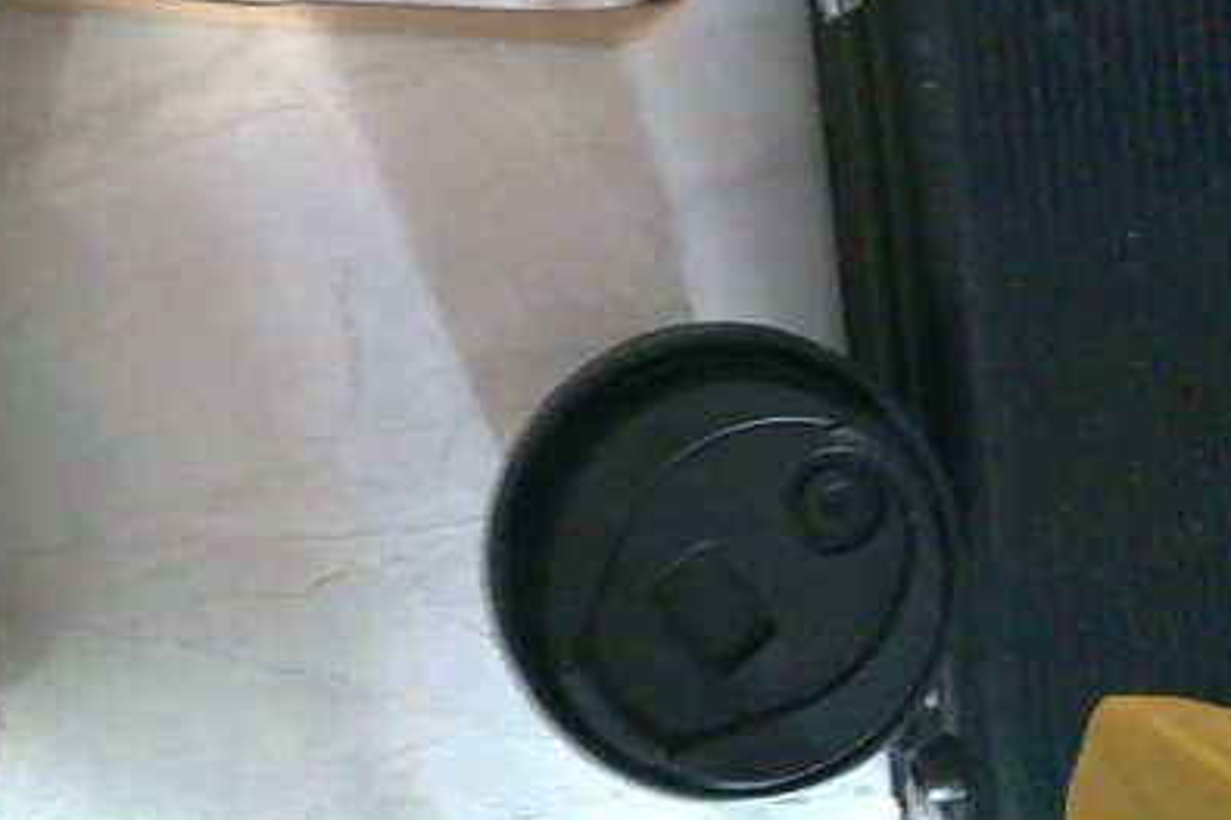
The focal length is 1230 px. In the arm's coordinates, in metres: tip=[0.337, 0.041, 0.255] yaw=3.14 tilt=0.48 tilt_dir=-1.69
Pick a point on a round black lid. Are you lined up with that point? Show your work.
Round black lid: pixel (721, 531)
Going straight down, the gripper lands at: (404, 458)
Offset right in the image ≈ 0.054 m
Offset up in the image ≈ -0.002 m
Image right, in the arm's axes = (cos(yaw), sin(yaw)) = (cos(3.14), sin(3.14)) = (-1.000, 0.002)
Image up, in the arm's axes = (-sin(yaw), cos(yaw)) = (-0.002, -1.000)
Move = offset right × image right + offset up × image up = 0.054 × (-1.000, 0.002) + (-0.002) × (-0.002, -1.000) = (-0.054, 0.002) m
Goal = tip + move = (0.337, 0.041) + (-0.054, 0.002) = (0.283, 0.043) m
Length of the move = √((-0.054)² + 0.002²) = 0.054 m
Lined up (within 0.02 m)? 0.054 ≥ 0.02, so no
